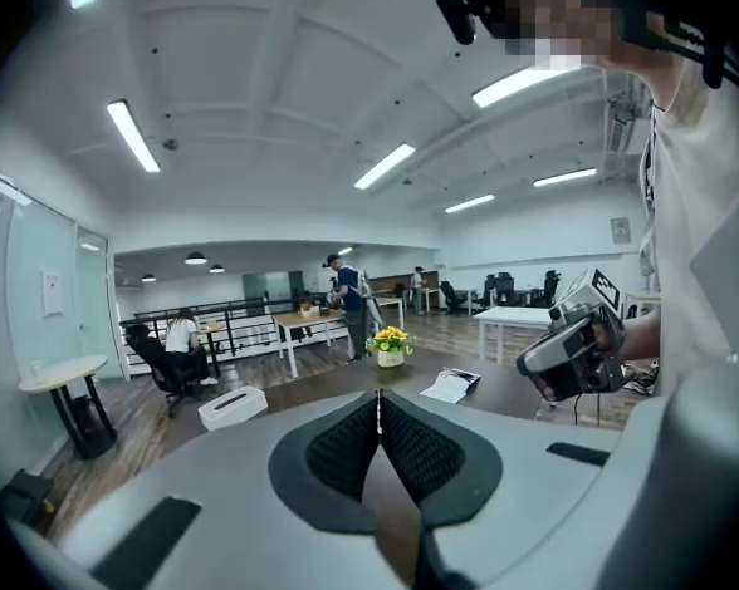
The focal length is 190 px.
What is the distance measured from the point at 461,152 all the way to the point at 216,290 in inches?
282.00

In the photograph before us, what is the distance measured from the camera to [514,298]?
3600mm

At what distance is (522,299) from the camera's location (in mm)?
3706

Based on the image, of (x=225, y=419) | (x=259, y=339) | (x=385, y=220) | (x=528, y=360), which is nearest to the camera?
(x=528, y=360)

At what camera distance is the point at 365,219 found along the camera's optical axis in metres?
4.622

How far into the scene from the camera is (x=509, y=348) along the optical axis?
2579 mm

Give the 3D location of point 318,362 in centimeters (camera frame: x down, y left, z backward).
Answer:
(108.3, 82.3, -292.7)

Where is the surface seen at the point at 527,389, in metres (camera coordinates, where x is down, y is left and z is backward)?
(0.328, -0.541, -0.497)

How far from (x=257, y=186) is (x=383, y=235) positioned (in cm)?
320.6

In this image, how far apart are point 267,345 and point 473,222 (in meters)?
6.419

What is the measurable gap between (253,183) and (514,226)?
20.693 feet

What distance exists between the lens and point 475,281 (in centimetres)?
549.1

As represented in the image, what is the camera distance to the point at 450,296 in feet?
17.753

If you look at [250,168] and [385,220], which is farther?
[385,220]

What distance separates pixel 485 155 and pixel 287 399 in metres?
4.712

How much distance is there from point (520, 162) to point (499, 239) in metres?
2.225

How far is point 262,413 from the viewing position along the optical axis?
562 mm

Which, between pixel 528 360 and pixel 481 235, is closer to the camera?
pixel 528 360

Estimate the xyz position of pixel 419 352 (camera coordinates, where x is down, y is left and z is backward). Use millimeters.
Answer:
(326, -281, -1034)

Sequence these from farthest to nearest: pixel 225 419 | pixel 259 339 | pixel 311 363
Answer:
pixel 259 339 > pixel 311 363 > pixel 225 419

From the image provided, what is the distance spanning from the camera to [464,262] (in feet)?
18.585

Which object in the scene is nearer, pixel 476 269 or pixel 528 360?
pixel 528 360

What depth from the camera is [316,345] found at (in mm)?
3808
